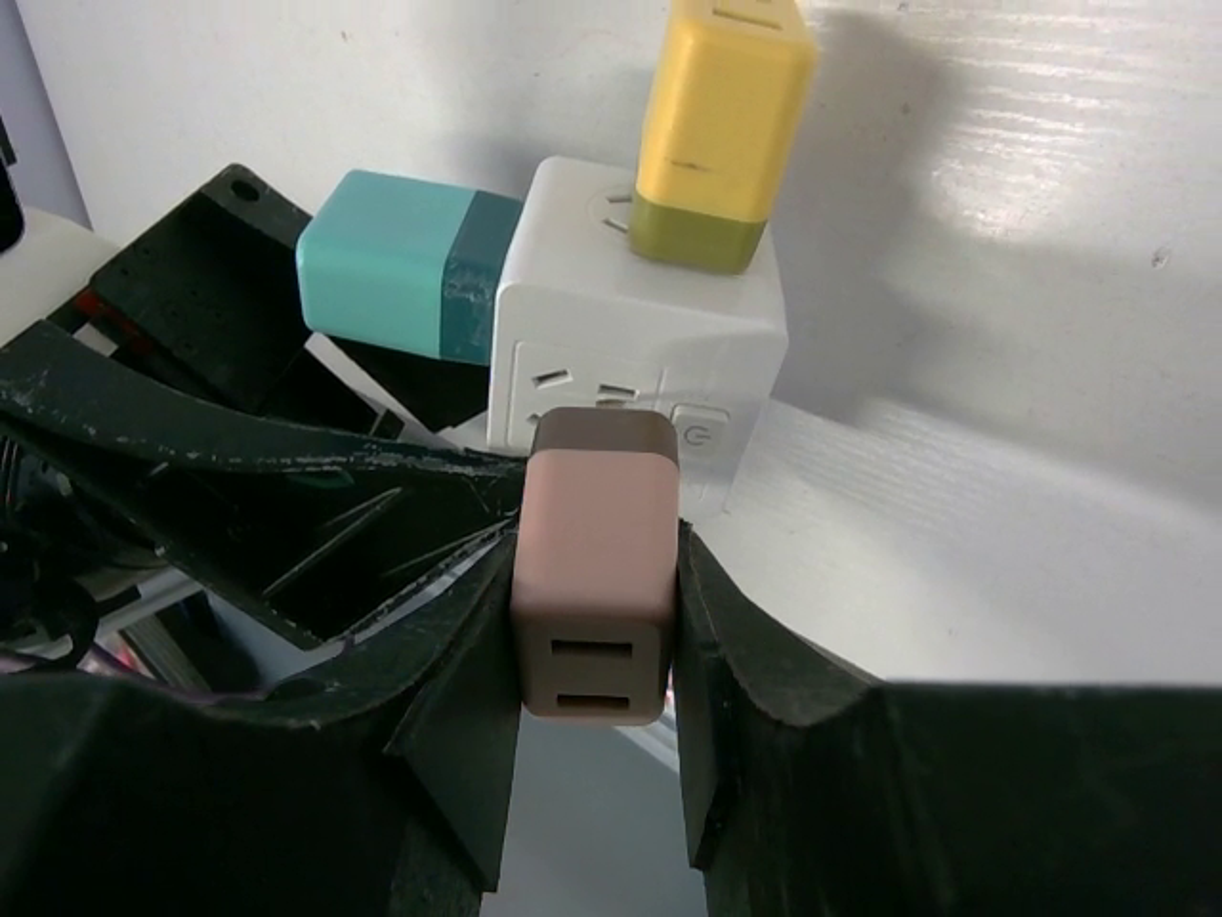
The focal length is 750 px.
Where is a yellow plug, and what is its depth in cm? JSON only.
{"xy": [736, 67], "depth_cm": 12.7}
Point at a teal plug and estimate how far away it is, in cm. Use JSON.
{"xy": [401, 256], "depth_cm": 15.9}
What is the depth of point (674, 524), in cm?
12.5
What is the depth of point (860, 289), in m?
0.19
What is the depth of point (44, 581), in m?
0.24
